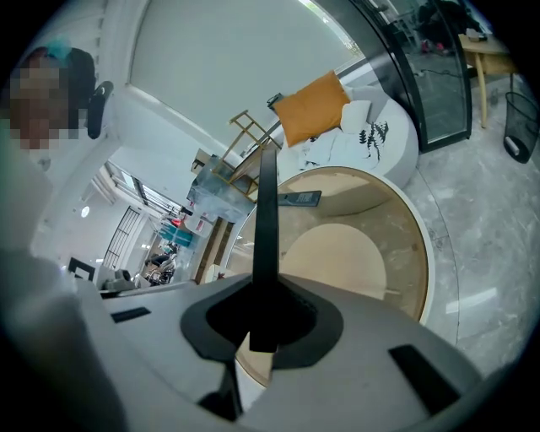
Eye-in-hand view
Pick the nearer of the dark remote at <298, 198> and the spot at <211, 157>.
The dark remote at <298, 198>, by the look of it.
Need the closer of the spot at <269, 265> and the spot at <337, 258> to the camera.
The spot at <269, 265> is nearer.
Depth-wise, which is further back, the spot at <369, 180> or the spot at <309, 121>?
I think the spot at <309, 121>.
